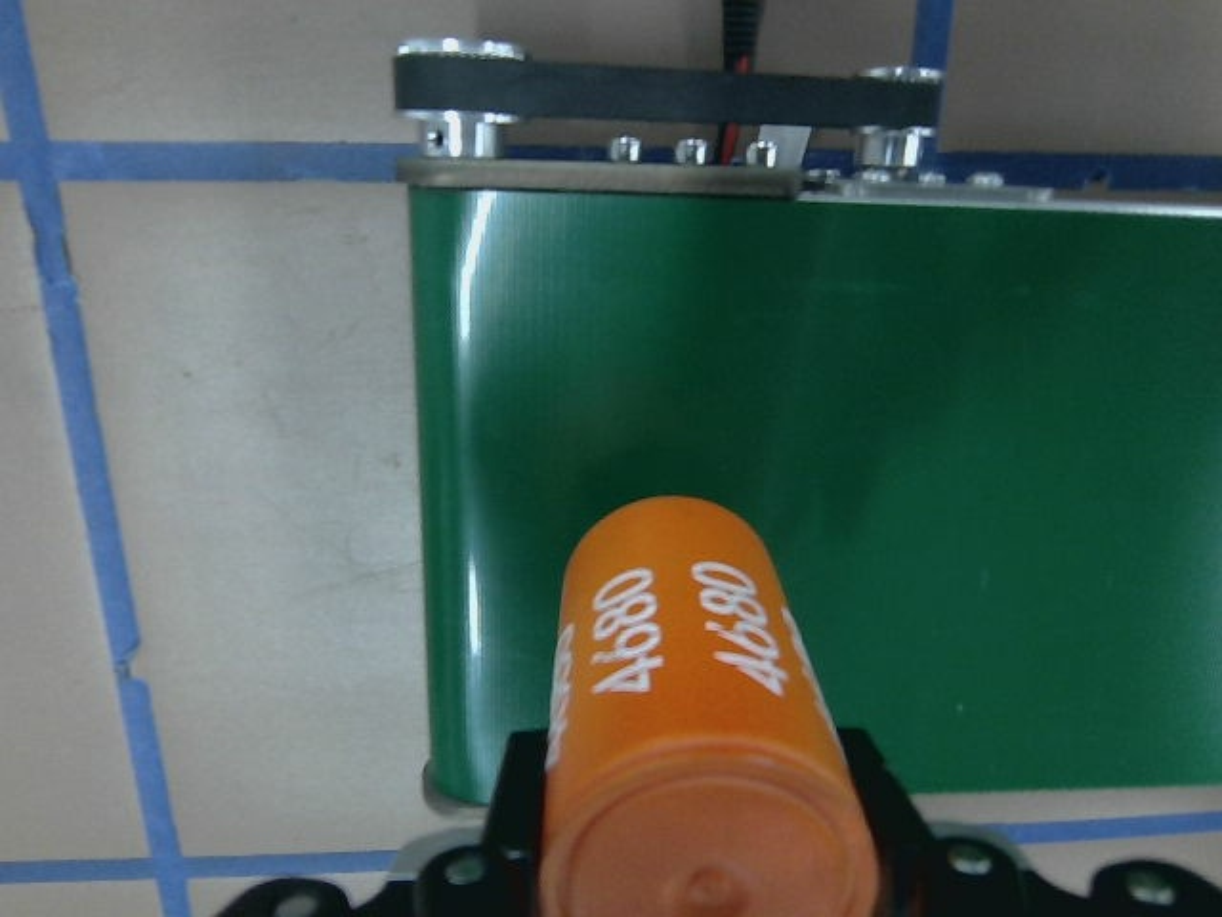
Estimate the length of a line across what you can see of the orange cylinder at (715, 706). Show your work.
True span ≈ 4.2 cm
Edge pixels: (552, 706), (823, 706)
Span in the image = 823 - 552 = 271 px
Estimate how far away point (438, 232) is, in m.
0.178
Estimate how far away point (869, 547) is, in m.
0.207
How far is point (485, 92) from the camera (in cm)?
17.1
